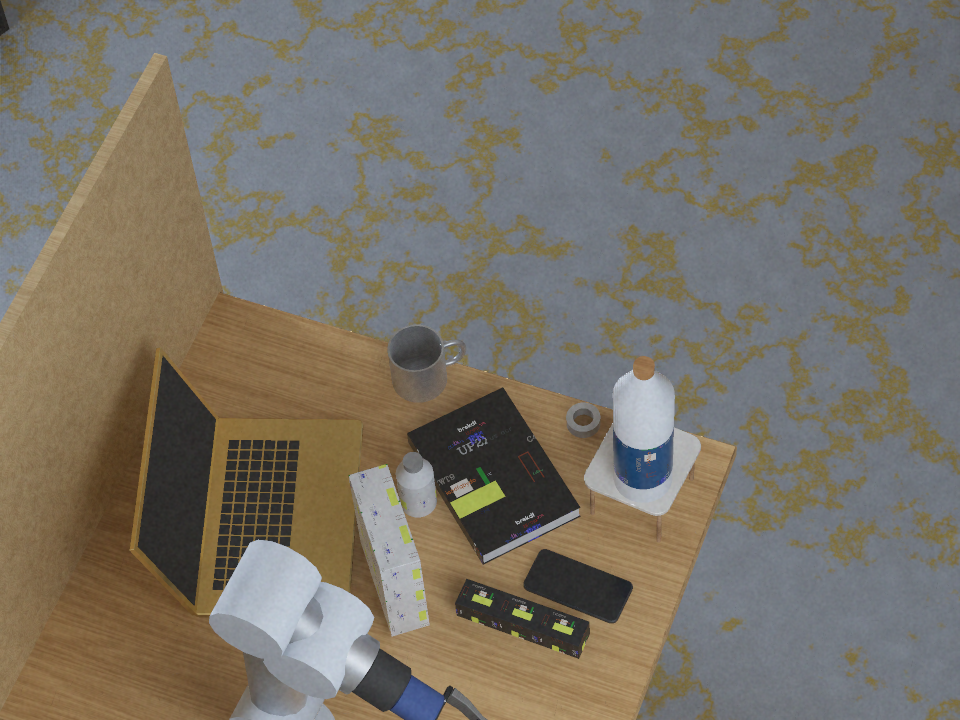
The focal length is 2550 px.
For my depth test, please say which of point column 524, row 346 and the bottle near column 643, row 432 is the farther object. Return JSON.
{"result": "point column 524, row 346"}
So how far away from us is the laptop near column 238, row 491 in this picture? Measure in m. No need to be exact. Return JSON.
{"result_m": 3.9}
depth of the mug near column 420, row 362
Measure in m. No need to be exact. Return JSON.
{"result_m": 4.1}
which is nearer, point column 802, row 621 or point column 527, row 496
Return JSON.
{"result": "point column 527, row 496"}
